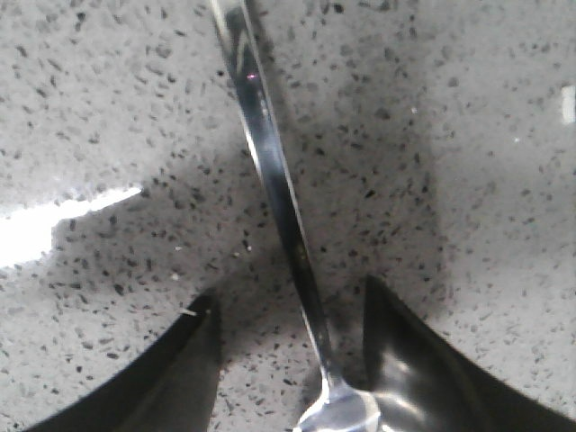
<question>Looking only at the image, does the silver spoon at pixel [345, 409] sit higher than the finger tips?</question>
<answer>no</answer>
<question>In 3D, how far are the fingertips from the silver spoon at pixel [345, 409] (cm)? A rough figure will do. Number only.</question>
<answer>4</answer>
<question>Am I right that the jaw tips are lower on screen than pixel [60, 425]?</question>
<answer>no</answer>
